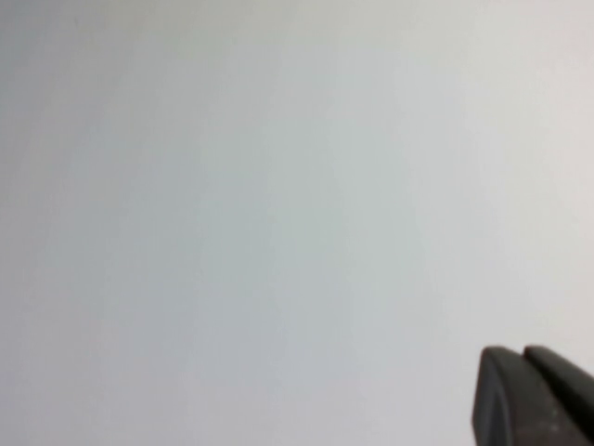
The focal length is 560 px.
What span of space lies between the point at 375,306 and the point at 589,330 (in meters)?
0.192

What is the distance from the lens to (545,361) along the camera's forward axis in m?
0.106

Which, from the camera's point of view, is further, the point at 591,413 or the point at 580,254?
the point at 580,254

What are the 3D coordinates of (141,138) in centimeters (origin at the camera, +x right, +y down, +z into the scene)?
(-15.8, -9.9, 58.1)

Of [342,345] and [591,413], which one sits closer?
[591,413]

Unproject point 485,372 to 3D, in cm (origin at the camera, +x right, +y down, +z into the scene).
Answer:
(3.8, 2.7, 11.2)

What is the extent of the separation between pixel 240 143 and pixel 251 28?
0.117 m

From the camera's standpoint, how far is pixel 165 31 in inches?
22.95

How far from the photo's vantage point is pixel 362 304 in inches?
21.32

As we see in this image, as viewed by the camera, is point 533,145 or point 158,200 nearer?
point 533,145

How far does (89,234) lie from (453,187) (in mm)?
366

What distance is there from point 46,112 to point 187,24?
174 millimetres

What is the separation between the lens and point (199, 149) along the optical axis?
572mm

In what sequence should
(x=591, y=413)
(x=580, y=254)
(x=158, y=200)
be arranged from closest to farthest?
(x=591, y=413) → (x=580, y=254) → (x=158, y=200)

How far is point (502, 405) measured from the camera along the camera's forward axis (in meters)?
0.098

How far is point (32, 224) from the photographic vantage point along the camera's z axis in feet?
1.932

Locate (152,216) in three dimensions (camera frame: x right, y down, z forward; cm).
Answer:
(-14.5, -2.0, 57.4)

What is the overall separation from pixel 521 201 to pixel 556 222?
0.120 ft

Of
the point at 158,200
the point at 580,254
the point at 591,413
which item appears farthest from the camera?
the point at 158,200

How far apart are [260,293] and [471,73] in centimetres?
29.3

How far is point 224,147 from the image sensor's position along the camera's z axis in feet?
1.868

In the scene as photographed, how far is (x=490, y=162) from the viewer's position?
534mm

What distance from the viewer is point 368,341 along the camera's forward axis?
1.768ft
